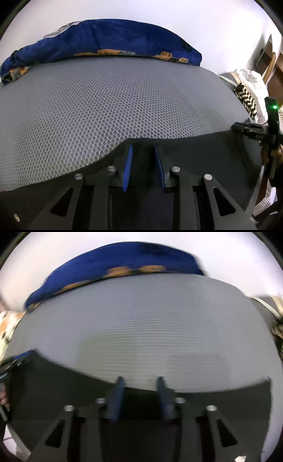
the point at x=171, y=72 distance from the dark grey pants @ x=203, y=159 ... 252 mm
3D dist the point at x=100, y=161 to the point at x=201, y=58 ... 551 mm
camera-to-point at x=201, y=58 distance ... 402 mm
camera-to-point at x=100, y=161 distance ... 105 mm
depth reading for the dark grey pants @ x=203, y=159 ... 139 mm
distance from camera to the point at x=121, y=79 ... 208 mm
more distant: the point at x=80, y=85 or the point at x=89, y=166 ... the point at x=80, y=85
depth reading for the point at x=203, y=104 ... 239 mm
